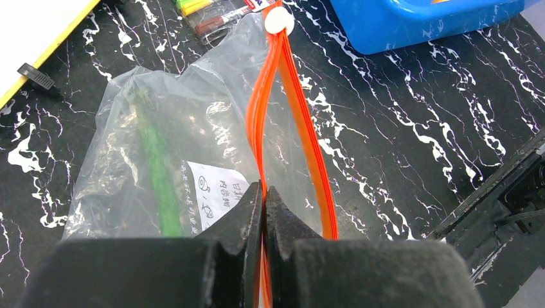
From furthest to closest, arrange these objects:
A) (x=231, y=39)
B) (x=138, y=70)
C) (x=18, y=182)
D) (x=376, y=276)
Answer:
1. (x=231, y=39)
2. (x=138, y=70)
3. (x=18, y=182)
4. (x=376, y=276)

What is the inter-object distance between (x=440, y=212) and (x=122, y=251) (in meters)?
0.449

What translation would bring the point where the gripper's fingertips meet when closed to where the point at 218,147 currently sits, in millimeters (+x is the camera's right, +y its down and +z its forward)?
(-56, -29, 184)

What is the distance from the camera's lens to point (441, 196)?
39.8 centimetres

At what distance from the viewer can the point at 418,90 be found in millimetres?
440

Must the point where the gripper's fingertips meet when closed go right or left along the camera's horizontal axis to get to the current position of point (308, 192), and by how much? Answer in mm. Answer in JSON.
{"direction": "right", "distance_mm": 55}

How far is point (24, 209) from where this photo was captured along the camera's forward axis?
290 millimetres

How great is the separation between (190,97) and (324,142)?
18.6 cm

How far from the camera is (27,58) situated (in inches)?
11.69

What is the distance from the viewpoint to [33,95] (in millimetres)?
321

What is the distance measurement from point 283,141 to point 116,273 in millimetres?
342

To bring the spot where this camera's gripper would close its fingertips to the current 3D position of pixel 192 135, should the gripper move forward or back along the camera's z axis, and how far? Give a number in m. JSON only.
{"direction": "forward", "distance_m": 0.185}

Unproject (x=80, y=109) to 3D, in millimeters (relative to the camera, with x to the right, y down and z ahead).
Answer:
(-223, -56, 327)

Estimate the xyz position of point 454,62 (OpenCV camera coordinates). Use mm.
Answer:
(320, -162, 472)

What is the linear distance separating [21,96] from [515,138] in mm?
711

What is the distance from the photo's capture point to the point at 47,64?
33.3 centimetres

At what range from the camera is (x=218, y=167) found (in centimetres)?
32.8

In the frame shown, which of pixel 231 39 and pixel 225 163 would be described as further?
pixel 231 39

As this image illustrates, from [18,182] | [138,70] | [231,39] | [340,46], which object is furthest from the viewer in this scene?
[340,46]

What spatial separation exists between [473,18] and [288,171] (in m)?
0.364

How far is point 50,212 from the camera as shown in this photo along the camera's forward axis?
29.4 cm

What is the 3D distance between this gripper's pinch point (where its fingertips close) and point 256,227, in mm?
46

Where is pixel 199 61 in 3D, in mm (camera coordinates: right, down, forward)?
(-90, -127, 368)

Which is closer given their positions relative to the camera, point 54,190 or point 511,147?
point 54,190

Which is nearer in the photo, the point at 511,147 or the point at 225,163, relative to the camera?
the point at 225,163

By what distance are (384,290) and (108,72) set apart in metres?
0.400

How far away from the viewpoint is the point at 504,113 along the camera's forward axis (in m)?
0.465
